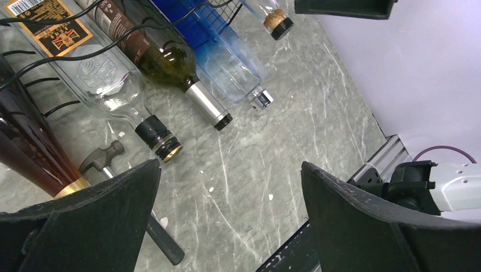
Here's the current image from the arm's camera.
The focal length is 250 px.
Query: Is the black cap located at (286, 25) positioned on the right or on the left of the black handle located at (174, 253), as seen in the image?
Result: right
Query: To get to the black cap located at (286, 25), does the black handle need to travel up or down in the frame?
Result: up
Query: Would going 300mm forward take the gripper's fingertips beyond the black cap located at (286, 25)? Return a boolean.
Result: true
